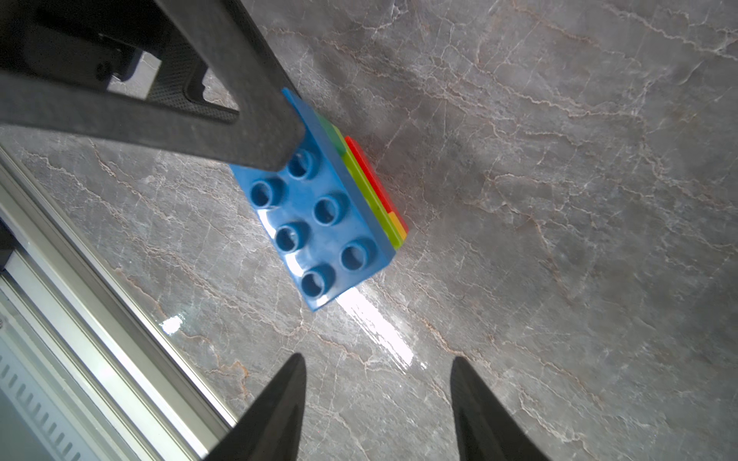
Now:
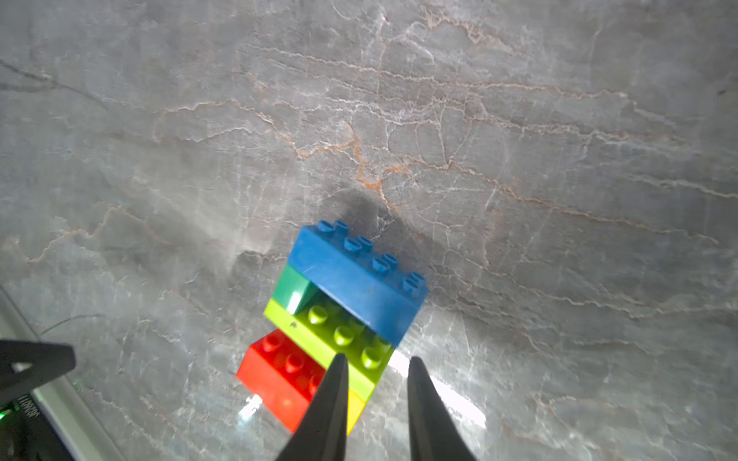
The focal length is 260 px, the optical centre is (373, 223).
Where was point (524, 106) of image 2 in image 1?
out of view
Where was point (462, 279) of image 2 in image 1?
[447, 74]
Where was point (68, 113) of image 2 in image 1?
out of view
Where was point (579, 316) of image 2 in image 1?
[526, 113]
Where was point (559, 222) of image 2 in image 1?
[533, 35]
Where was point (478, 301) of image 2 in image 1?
[455, 94]
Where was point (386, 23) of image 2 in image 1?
out of view
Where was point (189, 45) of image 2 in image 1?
out of view
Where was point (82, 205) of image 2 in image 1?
out of view
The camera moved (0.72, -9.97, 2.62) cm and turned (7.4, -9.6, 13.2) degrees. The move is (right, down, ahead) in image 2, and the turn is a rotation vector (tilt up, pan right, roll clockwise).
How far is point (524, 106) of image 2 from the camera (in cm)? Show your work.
Same point in image 1: out of view, so can't triangulate
Estimated depth ≈ 12.0 cm
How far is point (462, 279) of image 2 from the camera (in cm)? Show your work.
Same point in image 1: (447, 74)
Lens distortion: small, but non-square pixels can throw off triangulation
Estimated depth ≈ 13.0 cm
